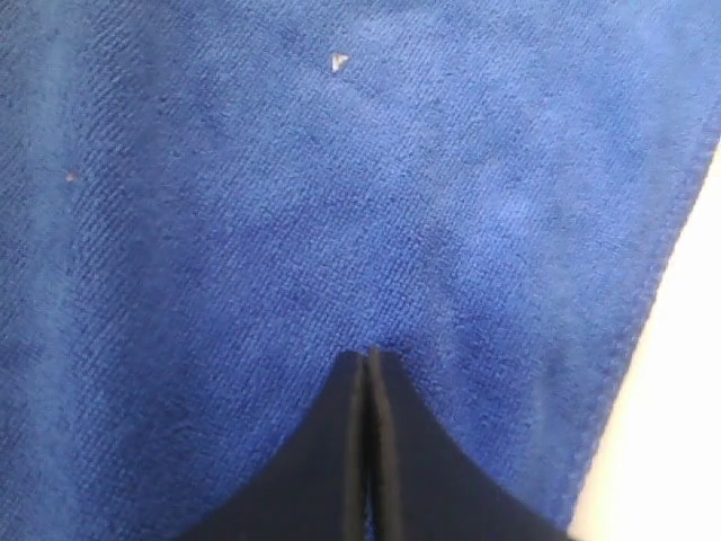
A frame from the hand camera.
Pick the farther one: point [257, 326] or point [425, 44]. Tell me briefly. Point [425, 44], I'd say.
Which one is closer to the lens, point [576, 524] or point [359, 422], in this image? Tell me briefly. That would be point [359, 422].
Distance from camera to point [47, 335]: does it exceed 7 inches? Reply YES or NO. NO.
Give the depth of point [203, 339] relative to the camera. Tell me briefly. Estimated at 4 inches.
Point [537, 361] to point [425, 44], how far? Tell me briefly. Roughly 3 inches in a straight line.
